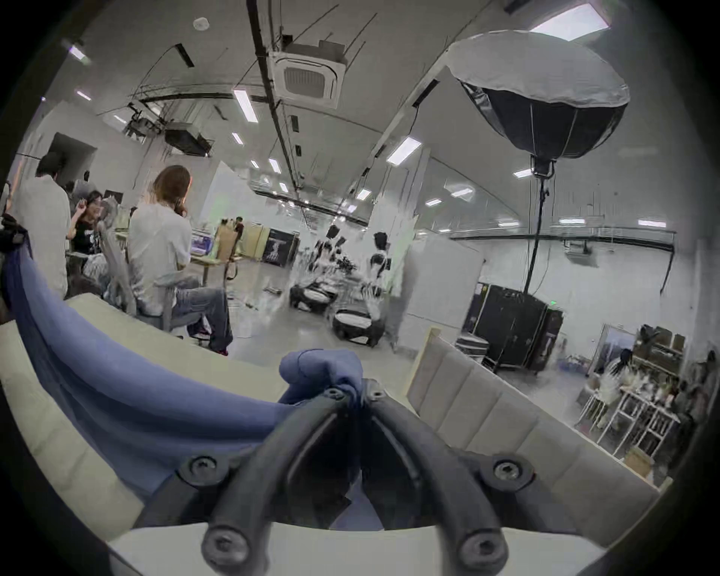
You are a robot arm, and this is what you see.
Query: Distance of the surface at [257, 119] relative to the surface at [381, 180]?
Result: Approx. 4.05 meters
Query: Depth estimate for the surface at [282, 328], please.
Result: Approx. 2.57 meters
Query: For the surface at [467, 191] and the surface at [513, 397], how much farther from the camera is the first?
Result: Approx. 5.90 meters
